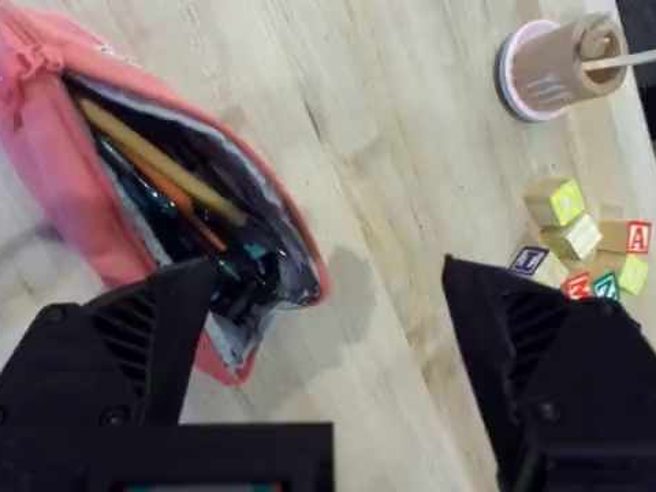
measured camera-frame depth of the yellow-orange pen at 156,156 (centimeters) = 27.6
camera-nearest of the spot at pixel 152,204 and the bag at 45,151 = bag at 45,151
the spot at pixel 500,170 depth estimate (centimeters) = 42.1
